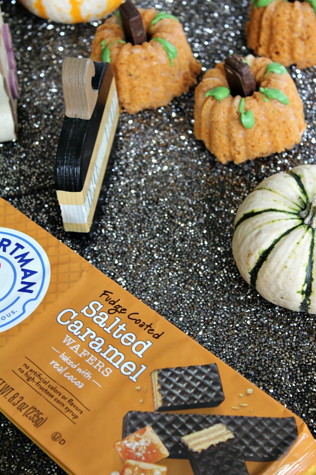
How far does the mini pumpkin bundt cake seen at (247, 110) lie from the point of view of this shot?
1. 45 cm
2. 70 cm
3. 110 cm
1. 45 cm
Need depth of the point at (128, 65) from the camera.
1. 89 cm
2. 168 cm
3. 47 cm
3. 47 cm
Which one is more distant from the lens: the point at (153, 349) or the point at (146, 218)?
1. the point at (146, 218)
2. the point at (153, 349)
1. the point at (146, 218)
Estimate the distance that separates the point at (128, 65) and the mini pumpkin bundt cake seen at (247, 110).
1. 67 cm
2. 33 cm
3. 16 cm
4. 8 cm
4. 8 cm
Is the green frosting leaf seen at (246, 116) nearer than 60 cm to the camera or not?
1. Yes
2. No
1. Yes
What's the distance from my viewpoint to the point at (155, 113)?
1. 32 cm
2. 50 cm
2. 50 cm
